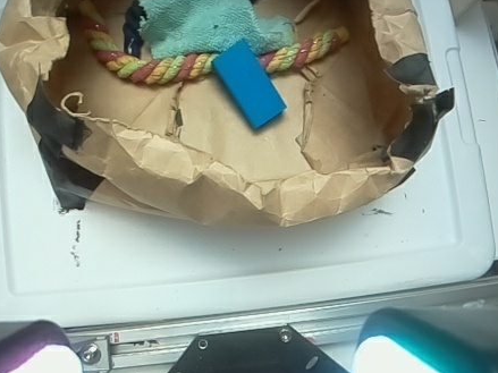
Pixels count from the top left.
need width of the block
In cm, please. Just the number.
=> 3.2
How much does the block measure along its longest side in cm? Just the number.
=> 6.4
